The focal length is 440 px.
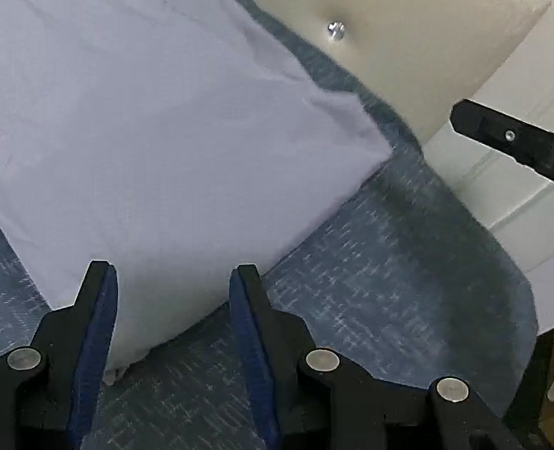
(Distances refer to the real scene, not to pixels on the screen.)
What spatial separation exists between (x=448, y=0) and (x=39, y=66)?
0.340 m

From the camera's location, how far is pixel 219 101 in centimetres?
28.4

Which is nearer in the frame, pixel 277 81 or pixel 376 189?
pixel 277 81

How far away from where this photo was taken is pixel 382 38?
0.397 metres

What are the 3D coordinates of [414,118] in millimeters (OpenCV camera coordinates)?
(143, -102, 432)

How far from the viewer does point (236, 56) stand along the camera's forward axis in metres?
0.306

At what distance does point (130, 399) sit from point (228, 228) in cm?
10.9

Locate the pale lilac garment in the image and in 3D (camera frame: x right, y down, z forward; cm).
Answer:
[113,99], at (-10.0, -7.8, 25.5)

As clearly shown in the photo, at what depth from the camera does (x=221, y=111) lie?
0.282 metres

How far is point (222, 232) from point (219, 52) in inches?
5.45

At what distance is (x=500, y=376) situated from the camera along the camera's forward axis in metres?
0.336

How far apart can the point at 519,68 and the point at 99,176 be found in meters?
0.368

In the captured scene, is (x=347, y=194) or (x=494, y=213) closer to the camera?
(x=347, y=194)

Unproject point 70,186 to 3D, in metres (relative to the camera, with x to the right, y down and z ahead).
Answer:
(-0.112, -0.019, 0.225)

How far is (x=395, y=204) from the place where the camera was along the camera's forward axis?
14.37 inches

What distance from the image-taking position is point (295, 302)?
0.943 feet

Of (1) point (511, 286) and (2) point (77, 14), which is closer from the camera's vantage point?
(2) point (77, 14)

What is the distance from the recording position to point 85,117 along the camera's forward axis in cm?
24.4
